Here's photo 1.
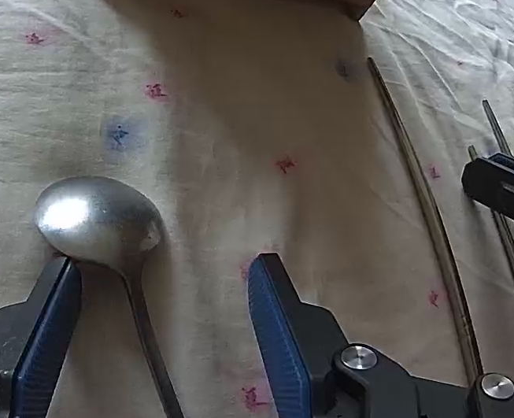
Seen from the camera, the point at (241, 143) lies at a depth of 0.164 metres.
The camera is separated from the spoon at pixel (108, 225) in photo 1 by 0.126 metres.
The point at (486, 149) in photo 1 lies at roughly 0.232 metres from the camera.
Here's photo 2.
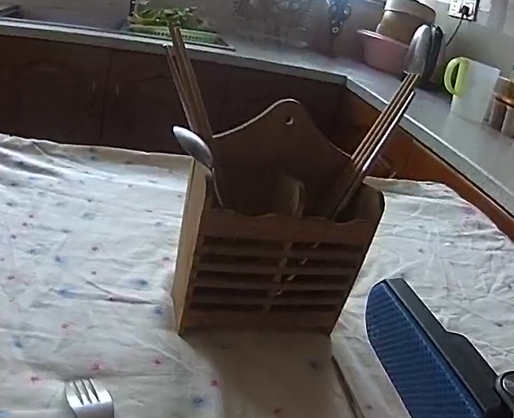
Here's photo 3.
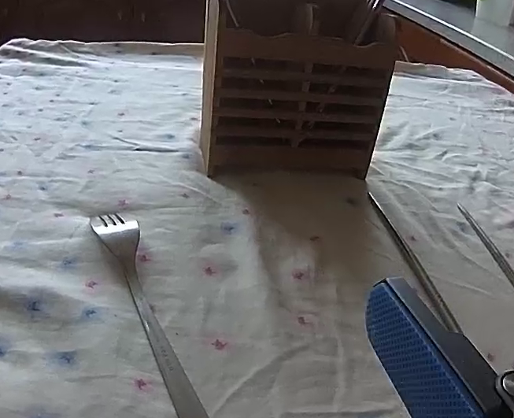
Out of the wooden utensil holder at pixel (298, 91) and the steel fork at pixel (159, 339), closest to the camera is the steel fork.
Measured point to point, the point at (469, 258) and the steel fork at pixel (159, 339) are 0.228 metres apart.
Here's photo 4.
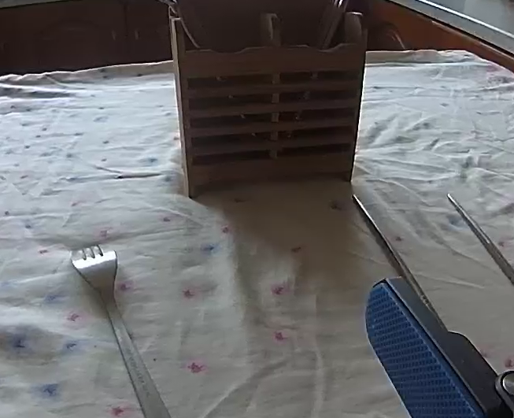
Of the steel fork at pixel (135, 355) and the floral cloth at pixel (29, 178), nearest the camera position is the steel fork.
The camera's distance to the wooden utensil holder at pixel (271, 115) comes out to 0.365 metres.
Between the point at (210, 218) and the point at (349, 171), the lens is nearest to the point at (210, 218).
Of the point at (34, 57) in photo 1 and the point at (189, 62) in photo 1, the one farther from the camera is the point at (189, 62) in photo 1.
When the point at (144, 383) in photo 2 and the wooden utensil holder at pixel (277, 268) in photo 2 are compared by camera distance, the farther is the wooden utensil holder at pixel (277, 268) in photo 2.
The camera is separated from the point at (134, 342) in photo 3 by 0.229 metres.
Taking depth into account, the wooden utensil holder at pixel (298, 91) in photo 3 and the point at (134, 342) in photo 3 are 0.221 metres apart.
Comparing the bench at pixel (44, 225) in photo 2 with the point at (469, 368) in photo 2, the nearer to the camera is the point at (469, 368) in photo 2.
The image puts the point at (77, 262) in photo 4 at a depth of 0.287 metres.
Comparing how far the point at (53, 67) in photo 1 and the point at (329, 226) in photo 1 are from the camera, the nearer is the point at (53, 67) in photo 1.
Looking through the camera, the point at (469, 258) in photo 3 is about 0.334 metres away.
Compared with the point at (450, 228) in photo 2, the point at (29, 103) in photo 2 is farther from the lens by 0.593 metres.
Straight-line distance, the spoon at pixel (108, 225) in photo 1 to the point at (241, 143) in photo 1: 0.058 metres.
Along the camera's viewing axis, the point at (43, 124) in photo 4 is 0.492 metres out.
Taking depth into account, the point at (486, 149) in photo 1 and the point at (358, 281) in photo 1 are 0.123 metres apart.
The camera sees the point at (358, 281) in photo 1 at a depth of 0.161 metres.
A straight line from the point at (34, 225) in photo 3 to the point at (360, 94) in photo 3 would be 0.260 metres long.
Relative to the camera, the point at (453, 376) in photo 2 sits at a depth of 0.081 metres.
